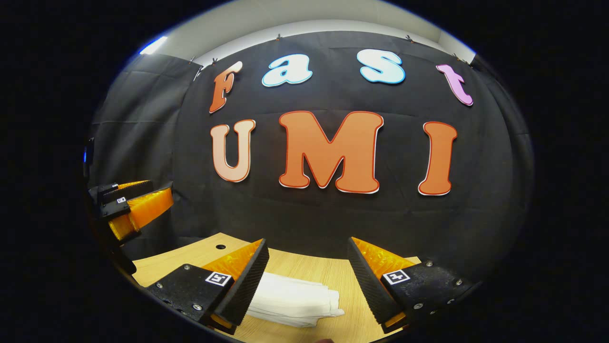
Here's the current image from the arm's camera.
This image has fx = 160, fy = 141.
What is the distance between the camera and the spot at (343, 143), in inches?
19.8 in
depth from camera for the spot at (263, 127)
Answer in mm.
580 mm
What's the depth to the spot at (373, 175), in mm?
487 mm
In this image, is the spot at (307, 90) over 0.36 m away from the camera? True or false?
true
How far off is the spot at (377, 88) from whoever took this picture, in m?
0.441 m
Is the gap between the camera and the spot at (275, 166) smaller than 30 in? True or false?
true
